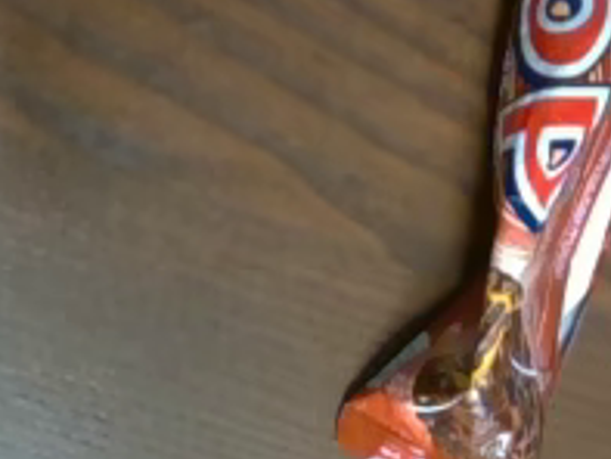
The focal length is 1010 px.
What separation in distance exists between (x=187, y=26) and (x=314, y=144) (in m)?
0.041

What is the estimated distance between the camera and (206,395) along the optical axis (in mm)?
247

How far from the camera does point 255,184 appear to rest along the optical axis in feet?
0.805

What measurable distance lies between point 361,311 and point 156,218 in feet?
0.186

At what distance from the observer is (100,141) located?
0.235 meters

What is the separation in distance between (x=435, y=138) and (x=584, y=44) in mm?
43

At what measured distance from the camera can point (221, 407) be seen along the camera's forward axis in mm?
249

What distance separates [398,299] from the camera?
0.258 meters

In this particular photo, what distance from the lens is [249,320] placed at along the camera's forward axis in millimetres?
248

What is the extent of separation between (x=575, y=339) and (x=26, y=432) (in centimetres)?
14.4

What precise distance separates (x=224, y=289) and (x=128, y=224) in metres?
0.028

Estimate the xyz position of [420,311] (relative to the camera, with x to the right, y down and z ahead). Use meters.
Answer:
(0.029, 0.021, 0.259)

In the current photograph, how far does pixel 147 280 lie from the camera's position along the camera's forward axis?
0.789 ft

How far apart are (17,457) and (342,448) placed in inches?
3.24

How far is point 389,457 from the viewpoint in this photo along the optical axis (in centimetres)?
24.9

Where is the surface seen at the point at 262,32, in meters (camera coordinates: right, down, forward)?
(-0.011, -0.045, 0.242)

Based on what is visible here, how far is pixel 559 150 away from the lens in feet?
0.744

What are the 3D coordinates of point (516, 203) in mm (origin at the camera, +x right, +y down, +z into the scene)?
(45, -5, 226)
